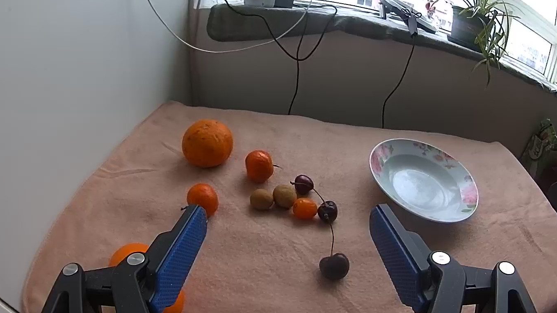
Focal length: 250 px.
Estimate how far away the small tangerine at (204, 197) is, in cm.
27.1
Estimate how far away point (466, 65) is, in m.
0.53
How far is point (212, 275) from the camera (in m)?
0.20
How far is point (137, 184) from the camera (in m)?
0.29
